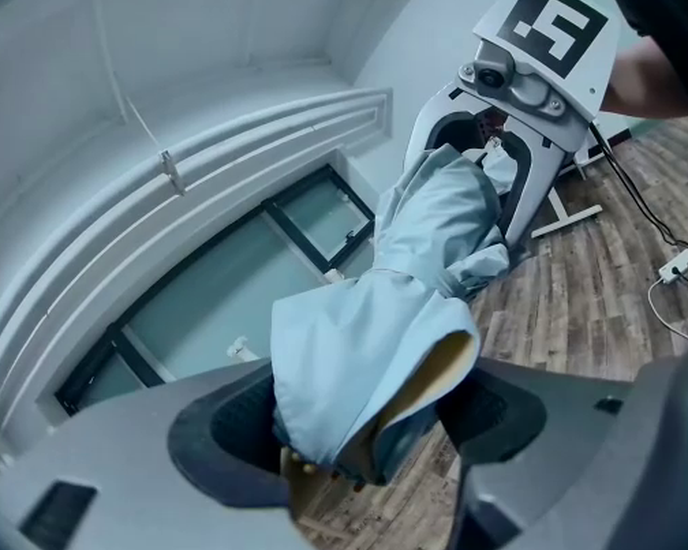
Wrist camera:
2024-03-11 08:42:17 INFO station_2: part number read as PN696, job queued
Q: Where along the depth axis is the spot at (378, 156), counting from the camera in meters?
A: 2.21
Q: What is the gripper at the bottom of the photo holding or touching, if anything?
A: Light blue fabric
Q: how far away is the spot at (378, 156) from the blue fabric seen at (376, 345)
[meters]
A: 2.61
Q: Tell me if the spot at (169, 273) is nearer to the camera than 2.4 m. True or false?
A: True.
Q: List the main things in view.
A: Light blue fabric, two grippers, a black-and-white marker, windows, wood-look floor, cables
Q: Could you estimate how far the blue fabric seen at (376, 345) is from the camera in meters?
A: 0.09
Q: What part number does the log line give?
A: PN696
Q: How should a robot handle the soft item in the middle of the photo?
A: Grip it gently and keep it from snagging or dragging on the floor.
